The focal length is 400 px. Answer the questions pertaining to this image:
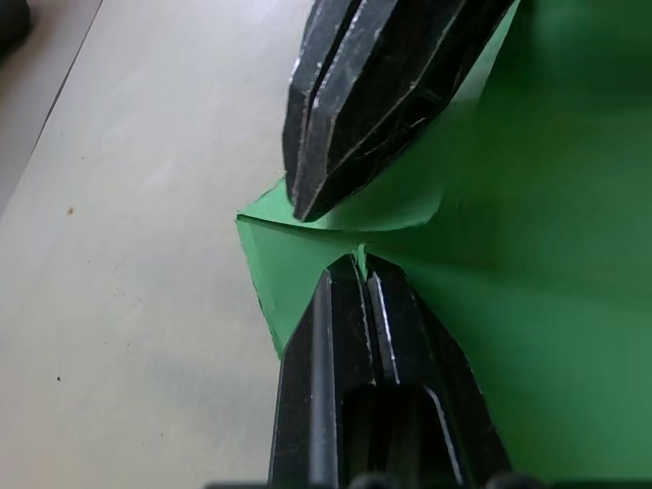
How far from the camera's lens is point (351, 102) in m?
0.074

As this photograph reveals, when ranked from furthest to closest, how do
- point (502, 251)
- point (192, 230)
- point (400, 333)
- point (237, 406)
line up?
1. point (192, 230)
2. point (237, 406)
3. point (502, 251)
4. point (400, 333)

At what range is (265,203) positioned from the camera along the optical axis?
12.1cm

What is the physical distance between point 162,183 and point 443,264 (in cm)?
11.8

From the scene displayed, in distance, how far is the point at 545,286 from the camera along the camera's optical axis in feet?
0.280

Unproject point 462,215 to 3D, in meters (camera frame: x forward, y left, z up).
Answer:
(0.092, -0.031, 0.006)

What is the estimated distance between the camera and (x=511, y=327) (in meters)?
0.085

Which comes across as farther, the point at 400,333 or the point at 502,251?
the point at 502,251

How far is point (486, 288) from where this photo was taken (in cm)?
8.8

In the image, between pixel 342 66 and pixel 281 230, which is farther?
pixel 281 230

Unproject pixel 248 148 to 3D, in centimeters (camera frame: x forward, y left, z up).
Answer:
(14.4, 2.8, 3.4)

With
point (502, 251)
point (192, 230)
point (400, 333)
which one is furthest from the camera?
point (192, 230)

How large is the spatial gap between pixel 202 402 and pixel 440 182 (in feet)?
0.295

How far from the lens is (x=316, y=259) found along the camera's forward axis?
0.104m

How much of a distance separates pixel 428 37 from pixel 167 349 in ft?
0.374

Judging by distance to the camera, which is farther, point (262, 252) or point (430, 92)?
point (262, 252)

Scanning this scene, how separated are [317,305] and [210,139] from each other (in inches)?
4.18

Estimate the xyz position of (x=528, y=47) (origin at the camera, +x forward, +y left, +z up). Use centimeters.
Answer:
(9.8, -5.0, 4.8)

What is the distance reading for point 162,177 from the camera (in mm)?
162

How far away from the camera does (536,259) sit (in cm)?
8.6

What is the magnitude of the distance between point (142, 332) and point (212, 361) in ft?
0.111

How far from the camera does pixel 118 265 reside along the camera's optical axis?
15.4 cm

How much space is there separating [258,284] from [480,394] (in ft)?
0.218
